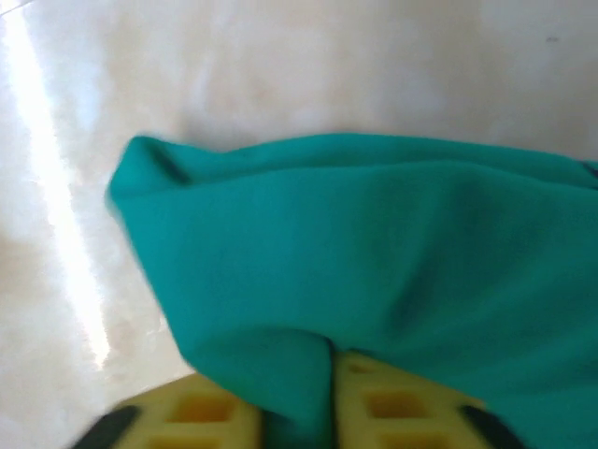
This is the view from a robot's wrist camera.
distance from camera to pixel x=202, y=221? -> 7.3 centimeters.
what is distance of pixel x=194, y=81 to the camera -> 7.6 centimeters from the camera.
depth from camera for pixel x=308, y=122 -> Estimated at 8.1 centimeters.
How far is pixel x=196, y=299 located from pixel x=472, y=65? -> I get 8.0 centimeters.
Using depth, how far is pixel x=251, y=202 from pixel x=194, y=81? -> That's roughly 2.8 centimeters.
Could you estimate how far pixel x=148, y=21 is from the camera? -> That's 7.3 centimeters.
